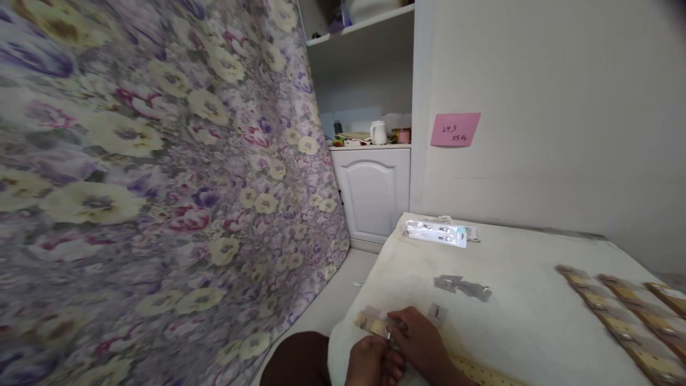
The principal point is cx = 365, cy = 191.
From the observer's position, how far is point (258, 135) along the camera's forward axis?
57.3cm

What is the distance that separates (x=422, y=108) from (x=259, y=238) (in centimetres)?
83.6

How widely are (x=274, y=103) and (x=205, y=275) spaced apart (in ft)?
2.43

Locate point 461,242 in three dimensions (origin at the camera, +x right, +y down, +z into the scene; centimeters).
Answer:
(34.0, 24.0, 61.6)

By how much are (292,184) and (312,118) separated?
14.86 inches

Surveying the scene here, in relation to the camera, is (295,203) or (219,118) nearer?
(219,118)

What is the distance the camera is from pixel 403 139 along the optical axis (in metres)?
0.81

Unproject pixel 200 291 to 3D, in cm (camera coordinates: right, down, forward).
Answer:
(-45.1, 36.2, 47.6)

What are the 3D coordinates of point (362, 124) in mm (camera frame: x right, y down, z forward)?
(-23, -606, 1189)

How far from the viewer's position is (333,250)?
1063mm

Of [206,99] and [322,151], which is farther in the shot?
[322,151]

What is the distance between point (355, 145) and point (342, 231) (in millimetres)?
667

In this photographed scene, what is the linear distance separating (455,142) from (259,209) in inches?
30.32

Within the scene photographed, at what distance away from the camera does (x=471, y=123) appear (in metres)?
0.60

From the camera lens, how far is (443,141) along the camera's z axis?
0.65m

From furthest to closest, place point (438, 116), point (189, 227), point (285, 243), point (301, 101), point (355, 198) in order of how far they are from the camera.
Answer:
point (355, 198)
point (285, 243)
point (301, 101)
point (438, 116)
point (189, 227)

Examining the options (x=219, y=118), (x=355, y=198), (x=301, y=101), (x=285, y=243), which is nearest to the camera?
(x=219, y=118)

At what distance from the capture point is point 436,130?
2.096 ft

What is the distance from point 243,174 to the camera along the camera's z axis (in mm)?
558

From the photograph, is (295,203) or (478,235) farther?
(295,203)

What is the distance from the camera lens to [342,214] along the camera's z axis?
3.337 feet

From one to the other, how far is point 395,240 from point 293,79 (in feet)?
2.90

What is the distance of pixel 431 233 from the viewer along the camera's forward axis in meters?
0.65
